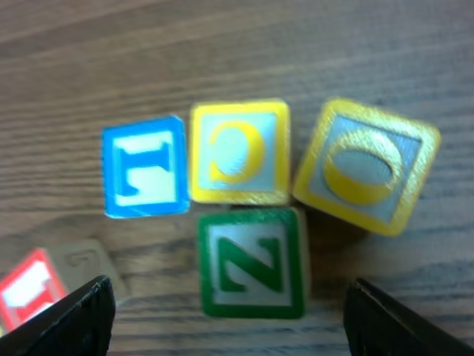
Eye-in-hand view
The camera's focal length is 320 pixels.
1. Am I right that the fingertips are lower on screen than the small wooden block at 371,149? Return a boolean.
True.
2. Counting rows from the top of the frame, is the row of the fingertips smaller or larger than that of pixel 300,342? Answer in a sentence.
The row number is smaller for the fingertips.
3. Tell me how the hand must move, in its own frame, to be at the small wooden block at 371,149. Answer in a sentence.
Measured from the fingertips in the gripper's frame, the small wooden block at 371,149 lies 3.8 cm to the right, 4.3 cm up and 0.7 cm forward.
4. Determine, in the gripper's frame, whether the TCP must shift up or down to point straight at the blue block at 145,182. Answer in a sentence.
In the end effector's frame, pointing straight at the blue block at 145,182 requires the gripper to move up.
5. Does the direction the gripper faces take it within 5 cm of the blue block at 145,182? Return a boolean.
true
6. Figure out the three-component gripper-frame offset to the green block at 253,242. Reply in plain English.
0.7 cm to the right, 1.6 cm up and 0.3 cm forward in the gripper frame.
